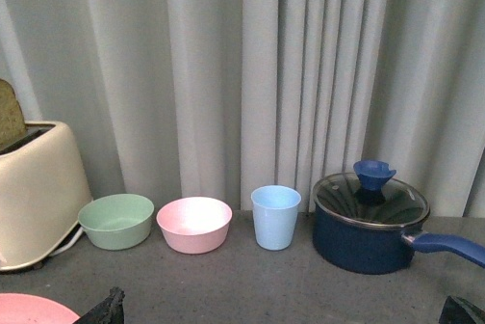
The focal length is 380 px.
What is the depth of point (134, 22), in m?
0.563
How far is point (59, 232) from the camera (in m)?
0.578
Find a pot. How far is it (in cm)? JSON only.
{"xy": [372, 215], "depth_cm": 51.9}
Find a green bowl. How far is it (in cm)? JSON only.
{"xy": [115, 221], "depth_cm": 65.2}
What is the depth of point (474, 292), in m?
0.514
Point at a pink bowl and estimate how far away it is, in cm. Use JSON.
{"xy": [194, 223], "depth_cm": 64.2}
